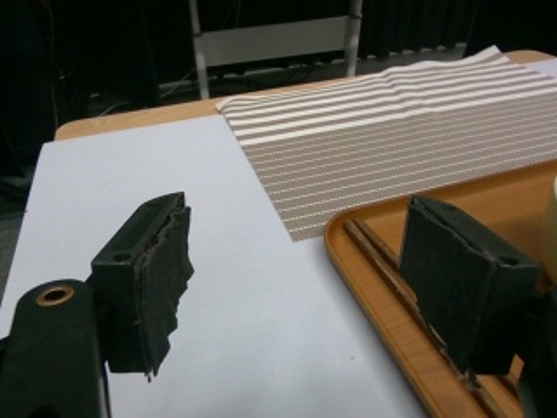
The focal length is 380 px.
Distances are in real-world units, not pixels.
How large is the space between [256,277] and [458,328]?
0.600ft

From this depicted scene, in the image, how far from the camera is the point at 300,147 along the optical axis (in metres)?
0.391

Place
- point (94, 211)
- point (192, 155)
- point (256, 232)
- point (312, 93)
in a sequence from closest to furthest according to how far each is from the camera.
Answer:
point (256, 232), point (94, 211), point (192, 155), point (312, 93)

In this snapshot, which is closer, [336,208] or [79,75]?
[336,208]

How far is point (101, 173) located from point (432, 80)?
1.448 feet

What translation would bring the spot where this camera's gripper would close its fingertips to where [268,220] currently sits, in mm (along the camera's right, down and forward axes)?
(-12, 1, 188)

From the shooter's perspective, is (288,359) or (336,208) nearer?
(288,359)

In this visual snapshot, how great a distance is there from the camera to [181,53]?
1.990 metres

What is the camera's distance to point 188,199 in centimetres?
32.2

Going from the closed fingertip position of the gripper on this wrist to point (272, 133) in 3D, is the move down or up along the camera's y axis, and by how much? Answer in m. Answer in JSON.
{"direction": "up", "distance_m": 0.090}

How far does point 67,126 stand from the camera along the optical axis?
481 mm

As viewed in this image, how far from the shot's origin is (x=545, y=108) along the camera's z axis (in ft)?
1.494

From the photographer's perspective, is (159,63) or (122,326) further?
(159,63)

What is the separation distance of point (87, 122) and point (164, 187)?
8.76 inches

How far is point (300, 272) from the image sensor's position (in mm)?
258

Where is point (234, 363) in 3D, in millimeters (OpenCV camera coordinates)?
(-25, 85, 207)

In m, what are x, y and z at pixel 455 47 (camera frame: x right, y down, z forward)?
(1.156, -1.056, 2.521)

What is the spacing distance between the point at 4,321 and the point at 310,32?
5.872ft

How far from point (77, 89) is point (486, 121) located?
174.2 centimetres

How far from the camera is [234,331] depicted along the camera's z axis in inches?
8.75

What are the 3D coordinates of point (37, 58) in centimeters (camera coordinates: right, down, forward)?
(-81.7, -51.0, 123.5)

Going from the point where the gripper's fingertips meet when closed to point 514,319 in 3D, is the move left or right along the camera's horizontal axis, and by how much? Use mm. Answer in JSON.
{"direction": "right", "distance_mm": 41}

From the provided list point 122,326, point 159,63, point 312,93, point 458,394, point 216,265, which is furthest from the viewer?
point 159,63

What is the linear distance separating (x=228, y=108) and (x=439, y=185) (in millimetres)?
263

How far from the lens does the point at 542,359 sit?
6.8 centimetres

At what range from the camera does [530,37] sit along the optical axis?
135.5 centimetres

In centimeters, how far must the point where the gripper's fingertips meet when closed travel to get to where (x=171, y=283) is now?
4.1
